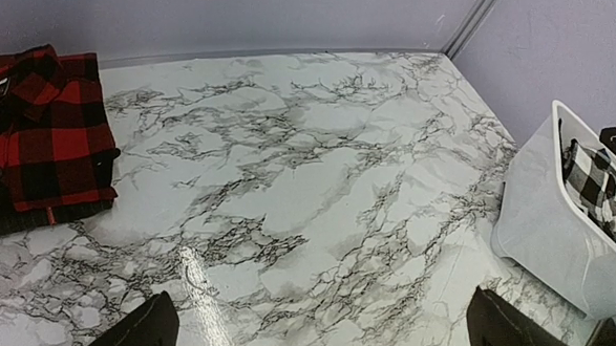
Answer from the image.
If a crop mistakenly cut the collar out of the photo, which half was removed, right or left?
(A) left
(B) right
A
Seen from the wrist camera, if the collar were carried over to a box held by the gripper, which way would the collar move, left or right?
(A) left
(B) right
B
Someone directly behind the camera, looking where it looks, wants to face the shirt @ 47,152. Should they turn right or left?
(A) right
(B) left
B
If an object at the centre and the shirt @ 47,152 were listed from right to left, would the shirt @ 47,152 be listed before or after the centre object?
(A) before
(B) after
B
